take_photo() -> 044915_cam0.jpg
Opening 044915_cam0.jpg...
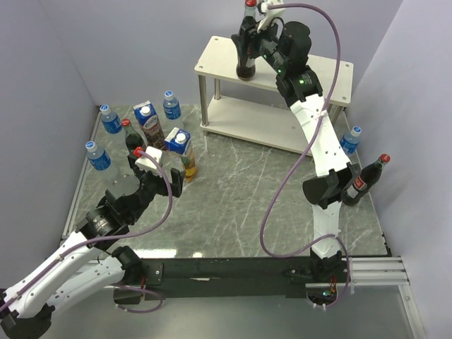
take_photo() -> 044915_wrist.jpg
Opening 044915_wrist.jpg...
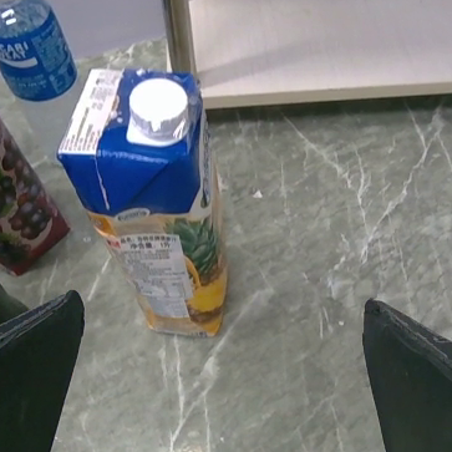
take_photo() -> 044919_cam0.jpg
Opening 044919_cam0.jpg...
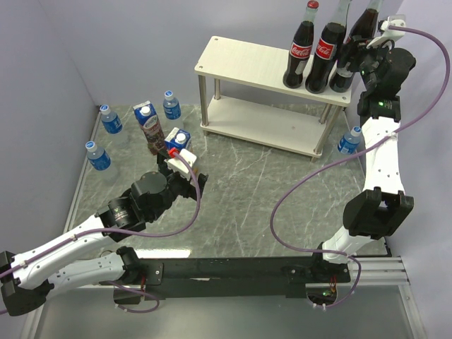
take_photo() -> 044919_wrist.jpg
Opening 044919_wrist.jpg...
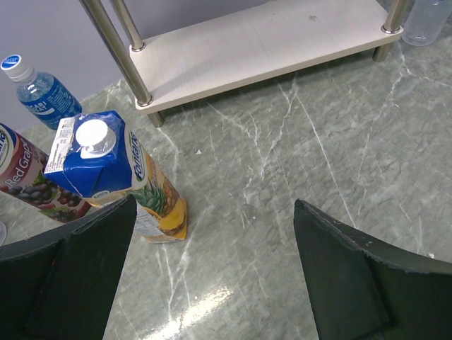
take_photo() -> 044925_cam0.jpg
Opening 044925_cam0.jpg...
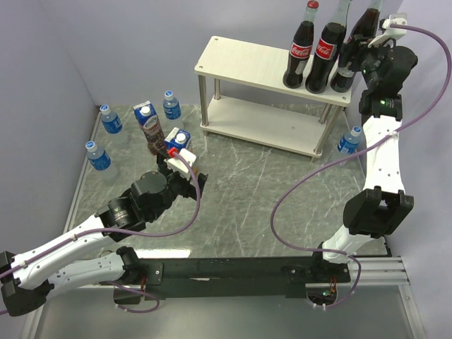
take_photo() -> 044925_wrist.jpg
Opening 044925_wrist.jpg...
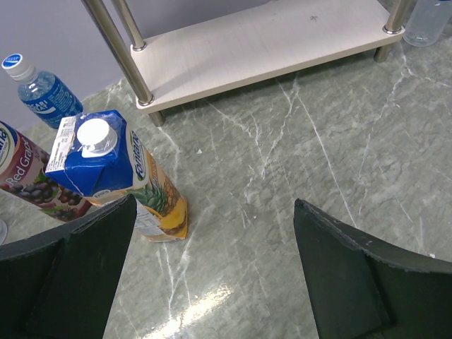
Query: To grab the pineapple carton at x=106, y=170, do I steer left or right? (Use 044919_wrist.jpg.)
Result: left
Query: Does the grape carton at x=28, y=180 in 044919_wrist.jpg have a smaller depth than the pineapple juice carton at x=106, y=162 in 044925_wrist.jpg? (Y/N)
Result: N
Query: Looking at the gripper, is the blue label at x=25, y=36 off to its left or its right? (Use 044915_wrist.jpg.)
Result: left
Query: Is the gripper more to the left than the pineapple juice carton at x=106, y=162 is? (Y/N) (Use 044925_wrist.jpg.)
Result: N
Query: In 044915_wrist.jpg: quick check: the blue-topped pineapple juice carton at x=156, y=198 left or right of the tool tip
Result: left
